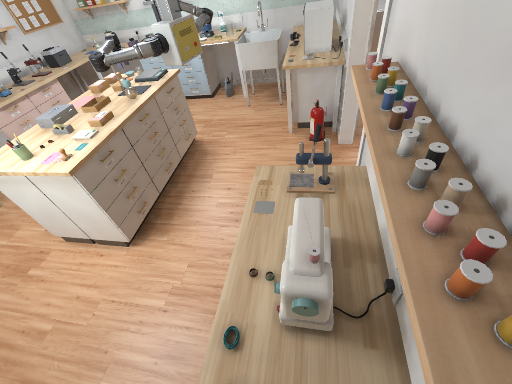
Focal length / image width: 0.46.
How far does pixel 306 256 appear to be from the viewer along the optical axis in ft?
2.288

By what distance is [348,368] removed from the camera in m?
0.729

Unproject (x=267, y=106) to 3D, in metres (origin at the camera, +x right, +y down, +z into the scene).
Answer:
(0.172, -1.278, 3.687)

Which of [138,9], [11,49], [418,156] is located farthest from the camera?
[138,9]

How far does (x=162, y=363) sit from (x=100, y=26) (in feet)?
16.753

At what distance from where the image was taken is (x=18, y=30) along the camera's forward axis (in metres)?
3.424

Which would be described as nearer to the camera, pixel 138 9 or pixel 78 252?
pixel 78 252

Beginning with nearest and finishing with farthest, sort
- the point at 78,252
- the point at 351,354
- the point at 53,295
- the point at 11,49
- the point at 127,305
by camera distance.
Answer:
the point at 351,354 < the point at 127,305 < the point at 53,295 < the point at 78,252 < the point at 11,49

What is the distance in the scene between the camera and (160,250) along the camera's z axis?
207.2cm

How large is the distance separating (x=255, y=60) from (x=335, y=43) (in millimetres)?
1025

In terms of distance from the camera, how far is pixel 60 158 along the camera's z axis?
162.1cm

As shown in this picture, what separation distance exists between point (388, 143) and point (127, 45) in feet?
15.892

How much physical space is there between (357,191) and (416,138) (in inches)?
29.79

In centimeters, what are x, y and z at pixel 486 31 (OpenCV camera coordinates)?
(40.4, -28.1, 43.2)

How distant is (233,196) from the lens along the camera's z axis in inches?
95.00

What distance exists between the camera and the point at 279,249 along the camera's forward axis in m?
1.047

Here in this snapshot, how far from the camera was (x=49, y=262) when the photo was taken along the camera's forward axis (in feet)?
7.041

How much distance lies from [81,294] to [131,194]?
2.736ft

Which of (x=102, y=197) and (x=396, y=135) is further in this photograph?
(x=102, y=197)

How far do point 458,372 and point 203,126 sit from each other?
357.8 cm

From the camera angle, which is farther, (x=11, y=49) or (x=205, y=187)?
(x=11, y=49)

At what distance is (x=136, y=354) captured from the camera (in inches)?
60.27

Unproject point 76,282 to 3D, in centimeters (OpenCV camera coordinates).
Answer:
(-142.8, 72.0, 196.3)
